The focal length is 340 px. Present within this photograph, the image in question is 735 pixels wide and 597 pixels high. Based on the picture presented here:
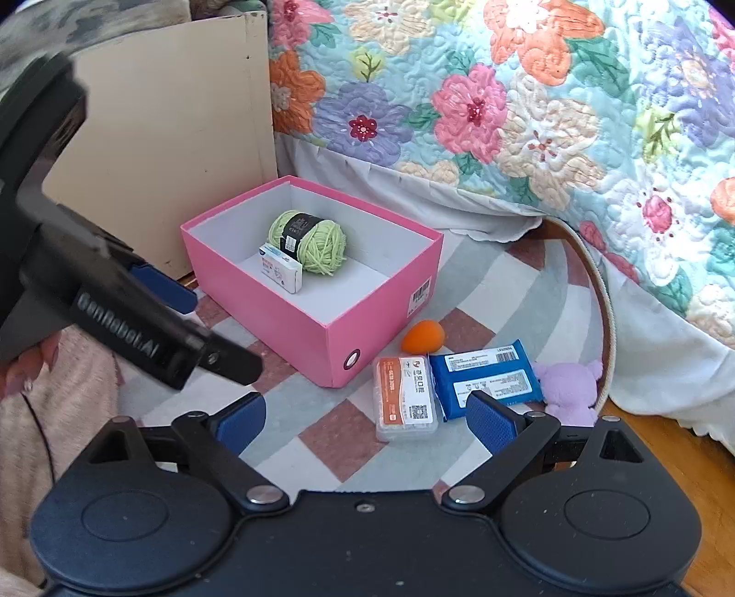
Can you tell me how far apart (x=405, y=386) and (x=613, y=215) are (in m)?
0.298

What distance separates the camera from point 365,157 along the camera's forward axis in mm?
521

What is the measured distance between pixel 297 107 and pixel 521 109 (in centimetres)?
36.0

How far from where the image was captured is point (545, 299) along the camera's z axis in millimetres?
446

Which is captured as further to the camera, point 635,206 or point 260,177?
point 260,177

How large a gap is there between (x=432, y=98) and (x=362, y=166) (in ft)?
0.538

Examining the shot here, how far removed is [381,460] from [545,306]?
314 millimetres

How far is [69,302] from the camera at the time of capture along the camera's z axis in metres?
0.080

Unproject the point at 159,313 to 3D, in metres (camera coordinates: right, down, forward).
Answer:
(-0.073, -0.002, 0.107)

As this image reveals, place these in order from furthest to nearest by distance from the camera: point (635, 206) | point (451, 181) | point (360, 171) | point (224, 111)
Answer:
point (360, 171), point (451, 181), point (224, 111), point (635, 206)

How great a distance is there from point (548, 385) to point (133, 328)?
15.25 inches

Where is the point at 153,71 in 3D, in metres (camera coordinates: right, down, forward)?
(-0.266, -0.313, 0.284)

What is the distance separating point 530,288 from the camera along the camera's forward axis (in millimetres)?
461

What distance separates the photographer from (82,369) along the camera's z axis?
263mm

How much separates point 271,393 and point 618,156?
1.523 ft

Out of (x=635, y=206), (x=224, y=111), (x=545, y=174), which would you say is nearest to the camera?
(x=635, y=206)

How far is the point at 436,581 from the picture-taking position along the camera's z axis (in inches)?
1.51

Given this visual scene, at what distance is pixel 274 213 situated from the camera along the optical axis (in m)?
0.528

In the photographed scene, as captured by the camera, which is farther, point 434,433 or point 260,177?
point 260,177

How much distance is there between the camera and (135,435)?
0.070 m

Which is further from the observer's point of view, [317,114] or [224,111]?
[317,114]

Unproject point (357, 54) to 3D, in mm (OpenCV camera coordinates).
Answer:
(-11, -409, 413)

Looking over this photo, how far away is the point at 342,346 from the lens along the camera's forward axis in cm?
32.0
